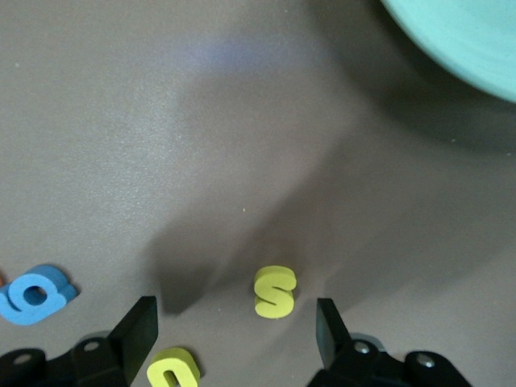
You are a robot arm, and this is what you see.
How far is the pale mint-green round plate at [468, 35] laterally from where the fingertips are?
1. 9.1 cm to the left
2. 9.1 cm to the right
2
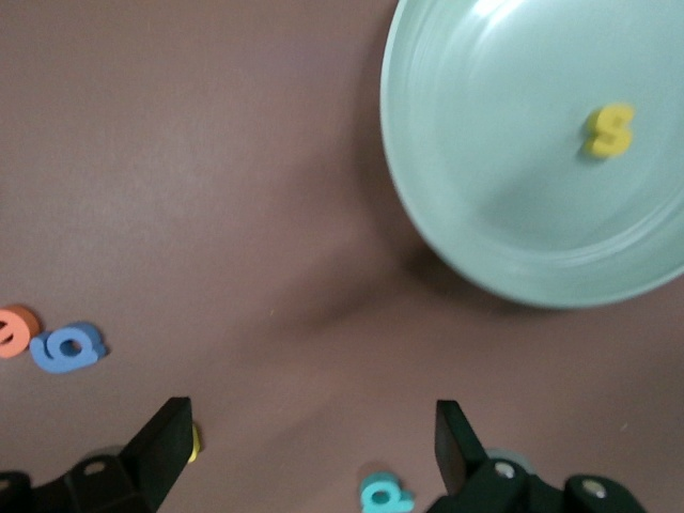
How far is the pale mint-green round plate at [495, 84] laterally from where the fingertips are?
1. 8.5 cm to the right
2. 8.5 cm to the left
1
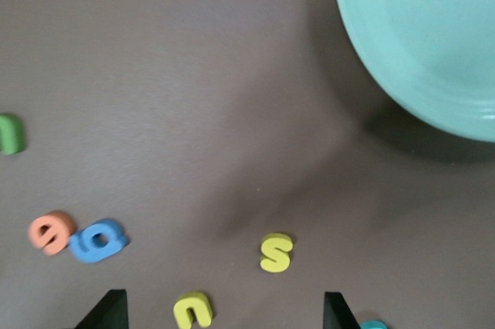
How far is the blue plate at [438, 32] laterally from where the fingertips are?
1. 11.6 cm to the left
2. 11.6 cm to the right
2
